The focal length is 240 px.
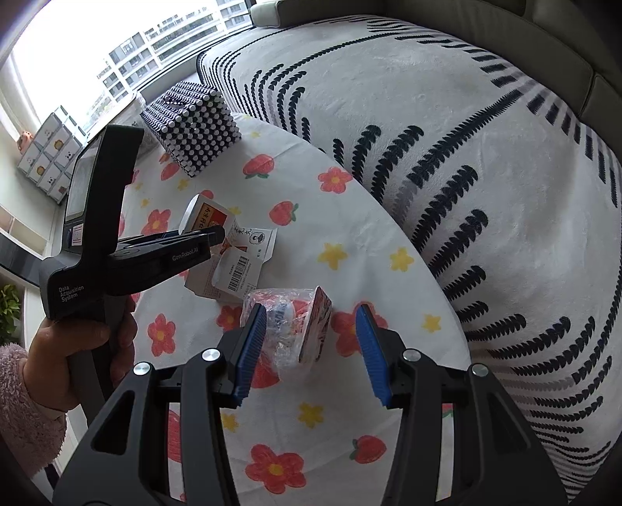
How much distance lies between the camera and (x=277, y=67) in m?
0.44

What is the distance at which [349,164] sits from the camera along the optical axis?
0.36 metres

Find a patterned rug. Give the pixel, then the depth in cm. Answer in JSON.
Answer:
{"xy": [447, 136], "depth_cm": 26.5}

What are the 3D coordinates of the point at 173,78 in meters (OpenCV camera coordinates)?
(-1.411, -1.778, 1.684)

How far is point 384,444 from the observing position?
16.6 cm

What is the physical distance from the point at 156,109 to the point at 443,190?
47.5 centimetres

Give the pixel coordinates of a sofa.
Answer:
(564,47)

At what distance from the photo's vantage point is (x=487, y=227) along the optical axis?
228 mm

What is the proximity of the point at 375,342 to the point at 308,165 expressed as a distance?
0.28 metres

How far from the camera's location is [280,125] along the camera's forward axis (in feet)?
1.61

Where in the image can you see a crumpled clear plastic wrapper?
(290, 323)

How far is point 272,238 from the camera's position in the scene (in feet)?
0.91

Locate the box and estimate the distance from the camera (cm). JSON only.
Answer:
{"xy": [229, 269], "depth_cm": 22.9}

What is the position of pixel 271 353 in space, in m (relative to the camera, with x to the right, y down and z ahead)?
(-0.031, 0.083, 0.180)

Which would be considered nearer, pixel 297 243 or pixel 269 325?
pixel 269 325

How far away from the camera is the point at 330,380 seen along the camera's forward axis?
8.03 inches

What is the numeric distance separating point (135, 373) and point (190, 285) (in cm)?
16.7

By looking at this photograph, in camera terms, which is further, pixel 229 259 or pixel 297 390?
pixel 229 259

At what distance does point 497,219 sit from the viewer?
8.74 inches

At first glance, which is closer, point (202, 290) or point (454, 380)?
point (454, 380)

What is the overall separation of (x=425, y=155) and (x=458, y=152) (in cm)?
4.8
